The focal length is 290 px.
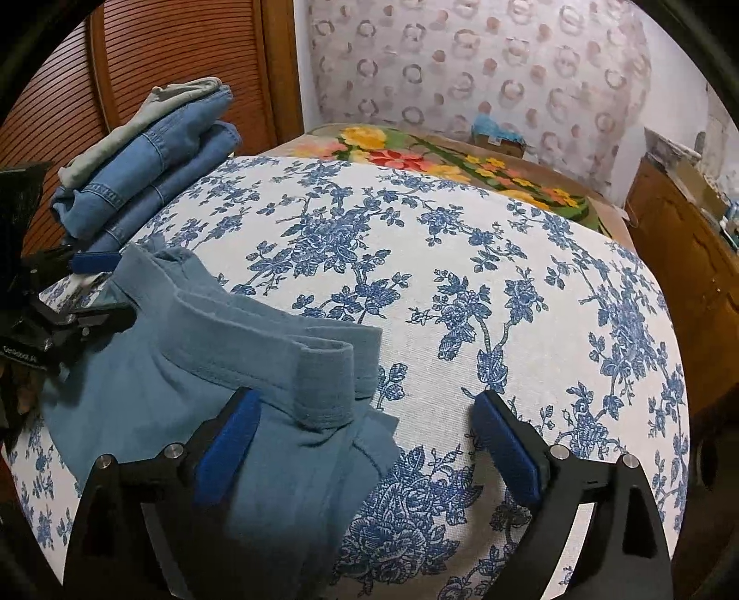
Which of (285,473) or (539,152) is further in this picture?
(539,152)

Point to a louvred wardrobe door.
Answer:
(153, 60)

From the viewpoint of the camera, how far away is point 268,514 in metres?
0.077

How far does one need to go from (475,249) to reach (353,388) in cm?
13.2

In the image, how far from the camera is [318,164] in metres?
0.272

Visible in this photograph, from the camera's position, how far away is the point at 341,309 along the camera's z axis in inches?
5.95

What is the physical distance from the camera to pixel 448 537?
0.265 feet

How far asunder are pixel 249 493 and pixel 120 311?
0.129 metres

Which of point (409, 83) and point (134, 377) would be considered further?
point (409, 83)

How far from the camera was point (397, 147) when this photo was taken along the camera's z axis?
95.2cm

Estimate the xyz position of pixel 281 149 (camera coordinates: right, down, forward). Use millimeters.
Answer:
(-321, -649, 944)

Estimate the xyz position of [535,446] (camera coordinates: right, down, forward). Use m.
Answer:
(0.052, 0.039, 0.070)

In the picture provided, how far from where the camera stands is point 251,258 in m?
0.182

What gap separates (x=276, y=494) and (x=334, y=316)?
0.091 meters

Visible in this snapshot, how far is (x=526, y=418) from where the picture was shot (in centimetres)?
10.8

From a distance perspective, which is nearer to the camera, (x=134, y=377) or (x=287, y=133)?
(x=134, y=377)

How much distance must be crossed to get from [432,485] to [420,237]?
15.3 cm

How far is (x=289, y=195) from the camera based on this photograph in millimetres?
232
